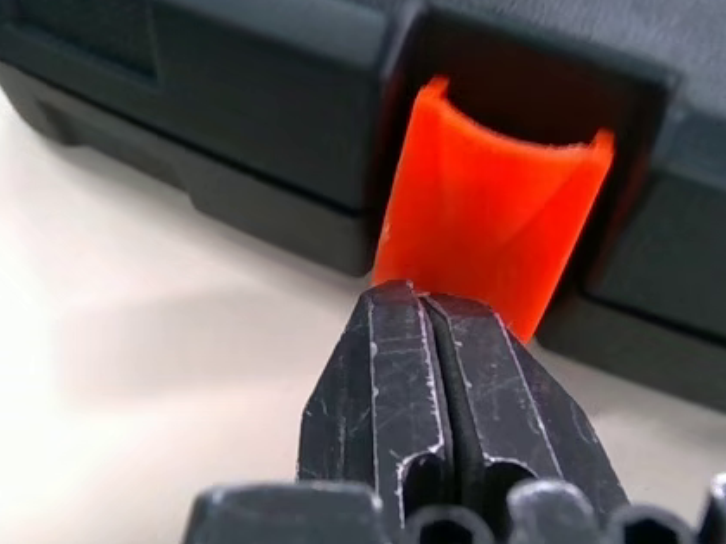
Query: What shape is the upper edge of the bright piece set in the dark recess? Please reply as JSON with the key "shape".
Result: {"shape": "concave curve"}
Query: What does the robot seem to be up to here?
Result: Working a latch on a case
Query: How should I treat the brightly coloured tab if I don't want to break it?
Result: Move it gently along the way it swings, without twisting it sideways.
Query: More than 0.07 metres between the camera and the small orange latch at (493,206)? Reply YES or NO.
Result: YES
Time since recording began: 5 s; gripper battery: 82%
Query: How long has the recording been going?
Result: 5 seconds
